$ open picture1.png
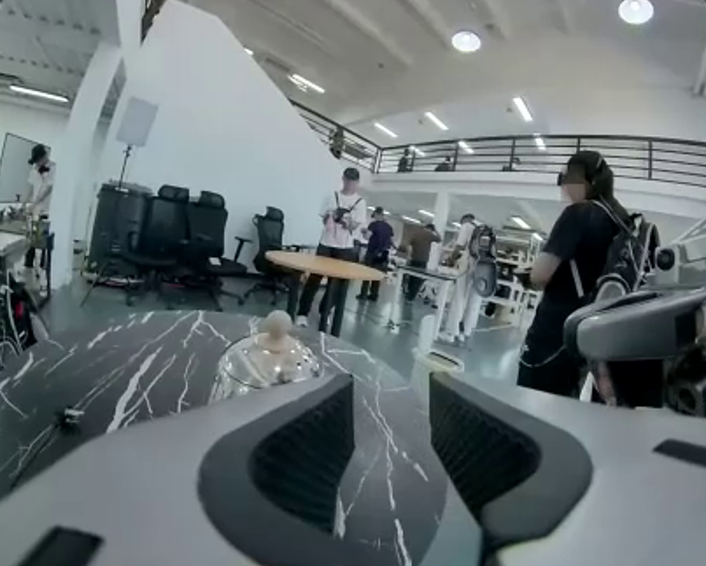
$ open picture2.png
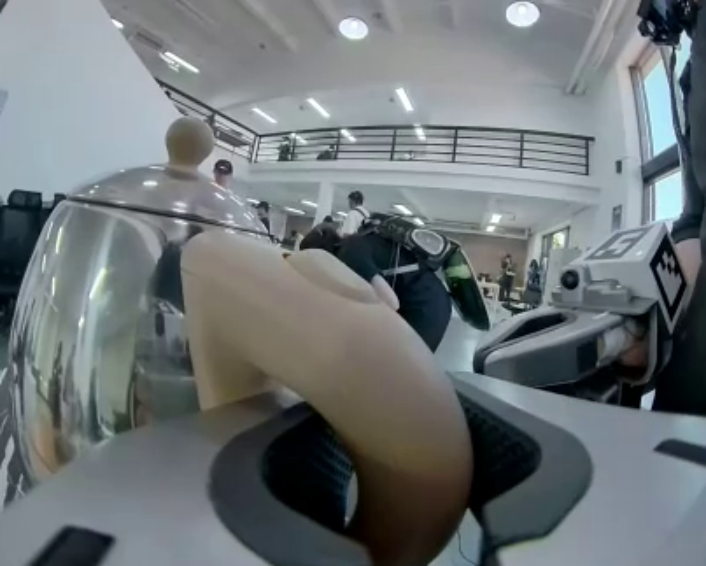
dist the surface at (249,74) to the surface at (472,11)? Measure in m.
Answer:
5.64
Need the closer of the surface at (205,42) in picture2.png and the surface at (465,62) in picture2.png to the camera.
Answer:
surface at (465,62) in picture2.png
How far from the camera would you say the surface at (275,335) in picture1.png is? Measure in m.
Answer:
0.25
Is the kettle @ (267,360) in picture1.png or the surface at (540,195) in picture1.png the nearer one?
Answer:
kettle @ (267,360) in picture1.png
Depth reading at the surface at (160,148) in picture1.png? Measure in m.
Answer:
2.83
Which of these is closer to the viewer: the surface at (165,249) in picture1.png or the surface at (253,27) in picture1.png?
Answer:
surface at (165,249) in picture1.png
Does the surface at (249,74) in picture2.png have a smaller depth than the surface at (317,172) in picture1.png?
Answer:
No
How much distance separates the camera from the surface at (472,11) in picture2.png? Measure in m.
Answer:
3.08
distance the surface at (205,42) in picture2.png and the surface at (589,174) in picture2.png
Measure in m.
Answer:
9.27
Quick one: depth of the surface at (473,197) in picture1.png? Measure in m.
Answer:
4.82
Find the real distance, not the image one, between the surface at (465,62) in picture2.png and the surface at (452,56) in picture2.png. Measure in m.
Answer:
0.29
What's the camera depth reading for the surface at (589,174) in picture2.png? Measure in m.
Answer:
3.33
